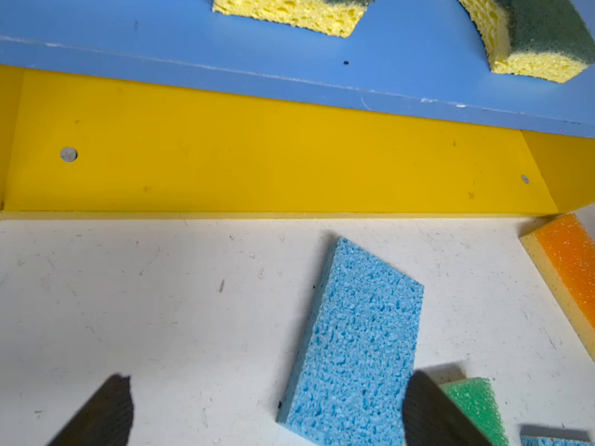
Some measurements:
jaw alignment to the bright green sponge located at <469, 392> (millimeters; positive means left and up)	[-140, -150]
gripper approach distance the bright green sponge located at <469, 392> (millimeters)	102
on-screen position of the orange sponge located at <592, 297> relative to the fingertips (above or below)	above
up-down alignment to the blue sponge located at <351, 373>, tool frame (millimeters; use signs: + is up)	-123
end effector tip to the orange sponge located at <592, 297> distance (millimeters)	390
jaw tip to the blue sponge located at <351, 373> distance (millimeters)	167
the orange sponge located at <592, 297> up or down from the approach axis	down
